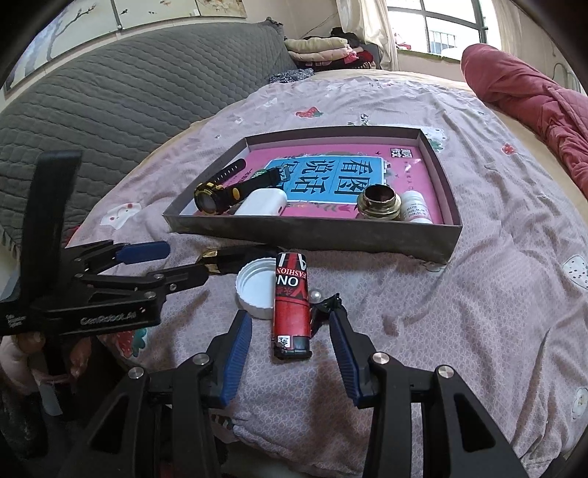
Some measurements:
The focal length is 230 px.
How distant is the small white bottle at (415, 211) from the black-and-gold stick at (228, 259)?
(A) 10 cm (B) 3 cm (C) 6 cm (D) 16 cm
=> (D)
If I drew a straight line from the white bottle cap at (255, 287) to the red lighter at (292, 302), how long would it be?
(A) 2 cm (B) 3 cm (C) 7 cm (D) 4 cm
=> (D)
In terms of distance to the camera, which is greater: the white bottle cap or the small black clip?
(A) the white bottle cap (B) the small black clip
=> (A)
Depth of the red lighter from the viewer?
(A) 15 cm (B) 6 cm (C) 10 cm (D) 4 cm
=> (A)
